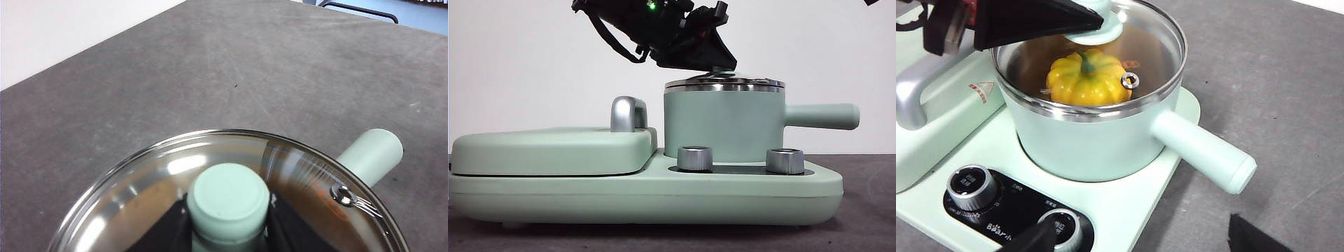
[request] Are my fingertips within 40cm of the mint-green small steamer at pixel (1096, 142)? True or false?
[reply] True.
